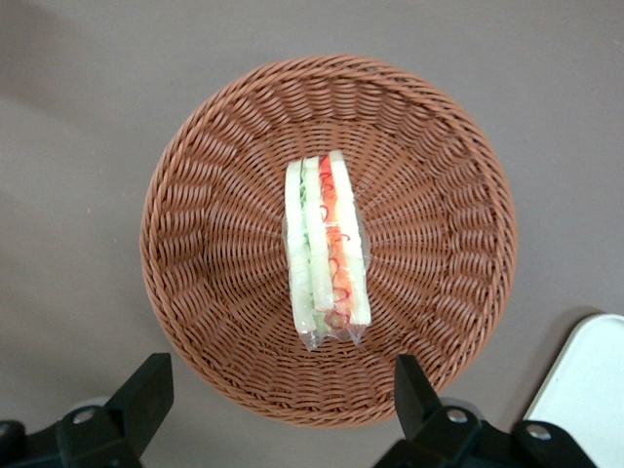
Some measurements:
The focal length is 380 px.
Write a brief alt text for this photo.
Wrapped sandwich in a round wicker basket

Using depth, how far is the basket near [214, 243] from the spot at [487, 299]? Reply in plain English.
Roughly 23.3 cm.

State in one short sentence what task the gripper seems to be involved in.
The gripper seems to be picking up or placing a wrapped sandwich in a basket.

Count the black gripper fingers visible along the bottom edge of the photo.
Two gripper fingers

